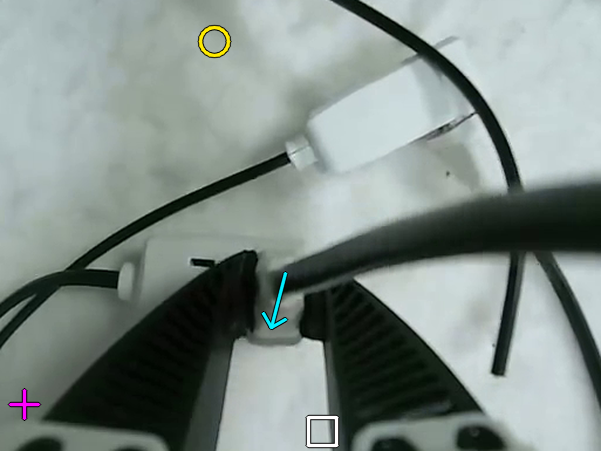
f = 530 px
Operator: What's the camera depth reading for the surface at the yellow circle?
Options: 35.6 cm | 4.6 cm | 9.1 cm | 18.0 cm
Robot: 18.0 cm
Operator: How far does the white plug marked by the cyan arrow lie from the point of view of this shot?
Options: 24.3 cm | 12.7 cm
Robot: 12.7 cm
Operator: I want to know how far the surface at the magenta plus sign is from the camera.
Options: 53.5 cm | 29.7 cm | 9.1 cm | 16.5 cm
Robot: 16.5 cm
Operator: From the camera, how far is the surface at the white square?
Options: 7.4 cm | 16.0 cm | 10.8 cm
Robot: 16.0 cm
